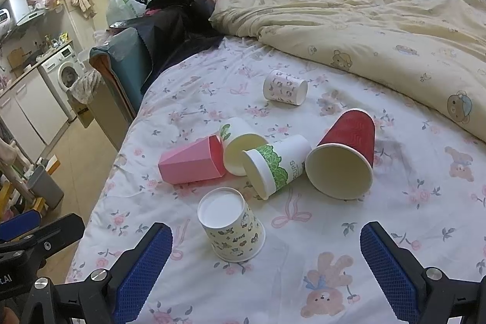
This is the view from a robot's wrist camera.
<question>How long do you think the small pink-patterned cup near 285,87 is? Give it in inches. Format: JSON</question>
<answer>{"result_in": 3.5}</answer>
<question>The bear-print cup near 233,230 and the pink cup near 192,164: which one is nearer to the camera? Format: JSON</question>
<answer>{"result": "bear-print cup"}</answer>
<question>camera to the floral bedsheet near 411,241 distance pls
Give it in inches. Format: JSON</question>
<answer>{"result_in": 9.1}</answer>
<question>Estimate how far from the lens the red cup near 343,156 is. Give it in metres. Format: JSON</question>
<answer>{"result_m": 0.266}</answer>
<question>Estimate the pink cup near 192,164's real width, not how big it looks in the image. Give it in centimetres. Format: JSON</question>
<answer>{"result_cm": 5.8}</answer>
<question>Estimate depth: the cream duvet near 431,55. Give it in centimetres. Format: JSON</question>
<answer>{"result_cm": 38.3}</answer>
